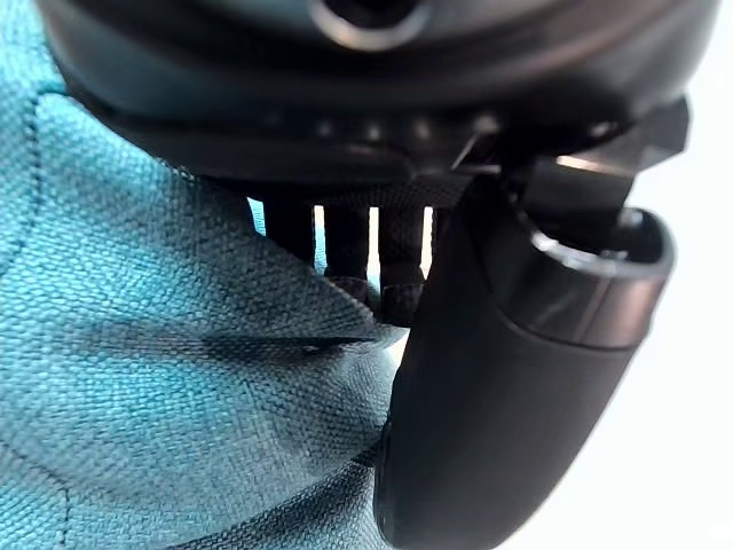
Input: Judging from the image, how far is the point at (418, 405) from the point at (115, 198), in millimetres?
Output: 68 mm
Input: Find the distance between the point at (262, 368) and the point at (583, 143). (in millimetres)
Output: 68 mm
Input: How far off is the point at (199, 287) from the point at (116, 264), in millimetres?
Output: 14 mm
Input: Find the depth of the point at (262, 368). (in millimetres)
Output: 69 mm
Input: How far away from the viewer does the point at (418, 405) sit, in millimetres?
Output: 66 mm
